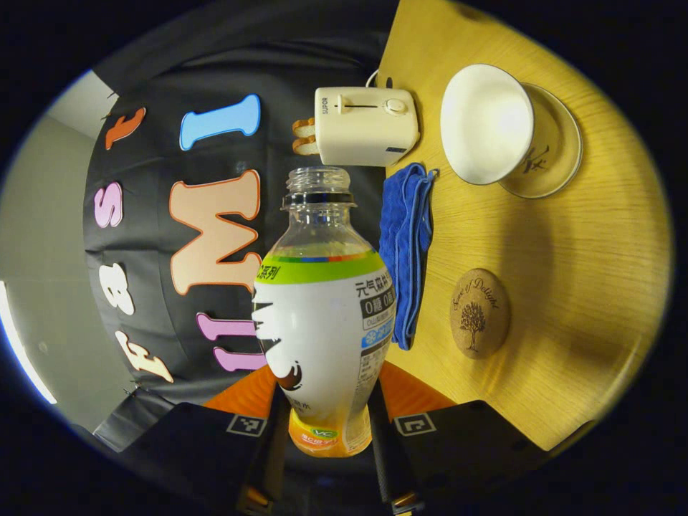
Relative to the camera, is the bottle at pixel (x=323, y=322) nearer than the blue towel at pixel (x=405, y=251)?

yes

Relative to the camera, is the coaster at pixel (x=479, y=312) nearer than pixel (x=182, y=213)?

yes

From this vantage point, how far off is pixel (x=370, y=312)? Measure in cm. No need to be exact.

8 cm, roughly.

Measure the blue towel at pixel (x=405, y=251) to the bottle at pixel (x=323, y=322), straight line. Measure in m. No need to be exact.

Somewhere around 0.26 m.

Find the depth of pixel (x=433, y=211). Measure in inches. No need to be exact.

Estimated at 11 in.

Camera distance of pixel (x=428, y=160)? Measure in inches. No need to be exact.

It's 11 in away.

